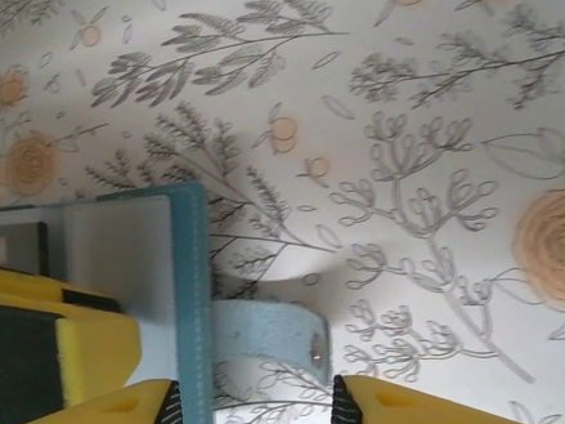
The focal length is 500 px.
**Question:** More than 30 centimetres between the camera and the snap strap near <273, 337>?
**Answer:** no

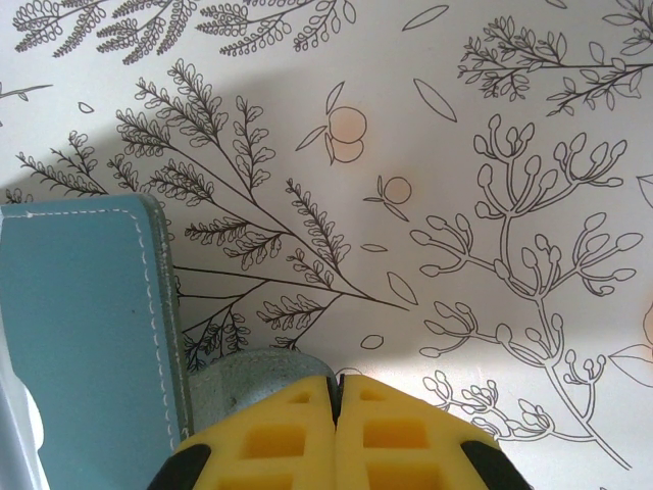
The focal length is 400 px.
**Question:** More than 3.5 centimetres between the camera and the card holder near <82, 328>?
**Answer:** yes

